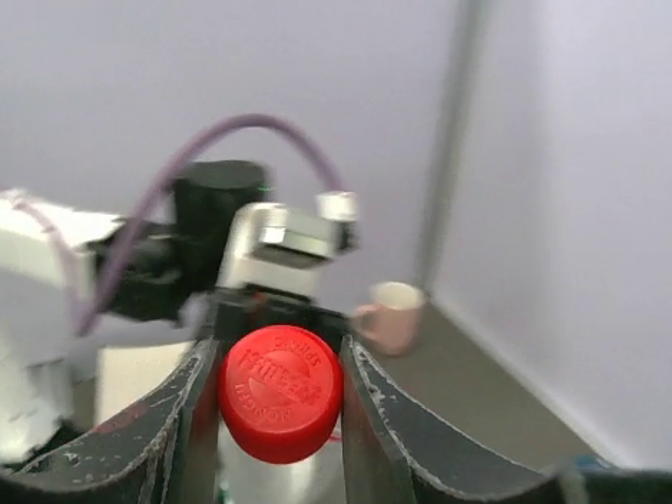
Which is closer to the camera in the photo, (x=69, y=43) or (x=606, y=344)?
(x=69, y=43)

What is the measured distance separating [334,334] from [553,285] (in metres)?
0.68

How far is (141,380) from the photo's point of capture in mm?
867

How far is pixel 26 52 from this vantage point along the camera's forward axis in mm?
692

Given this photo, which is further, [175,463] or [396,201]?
[396,201]

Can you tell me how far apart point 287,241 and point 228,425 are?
183 millimetres

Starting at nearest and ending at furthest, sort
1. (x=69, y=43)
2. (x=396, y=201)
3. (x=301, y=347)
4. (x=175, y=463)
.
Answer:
(x=175, y=463), (x=301, y=347), (x=69, y=43), (x=396, y=201)

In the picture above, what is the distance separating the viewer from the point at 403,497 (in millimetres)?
70

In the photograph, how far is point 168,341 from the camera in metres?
0.98

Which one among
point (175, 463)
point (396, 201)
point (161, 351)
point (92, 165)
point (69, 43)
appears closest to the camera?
point (175, 463)

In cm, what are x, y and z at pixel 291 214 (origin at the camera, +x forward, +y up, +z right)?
(31.0, 2.1, -2.5)

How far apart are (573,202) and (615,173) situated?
0.263 ft

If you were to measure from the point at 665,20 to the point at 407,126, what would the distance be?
41.5cm

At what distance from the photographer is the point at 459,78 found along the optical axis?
101.3 centimetres

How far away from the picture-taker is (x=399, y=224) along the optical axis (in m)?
1.12

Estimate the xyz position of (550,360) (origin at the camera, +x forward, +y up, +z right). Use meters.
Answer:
(0.951, -0.181, 0.357)

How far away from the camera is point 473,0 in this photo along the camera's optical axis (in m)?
0.97

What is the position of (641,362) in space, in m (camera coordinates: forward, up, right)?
(0.806, -0.156, 0.427)

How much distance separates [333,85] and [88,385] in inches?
24.70

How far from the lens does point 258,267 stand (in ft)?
1.10

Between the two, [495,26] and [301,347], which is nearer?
[301,347]

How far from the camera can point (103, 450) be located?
0.07 metres

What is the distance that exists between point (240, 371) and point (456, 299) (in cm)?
105.6
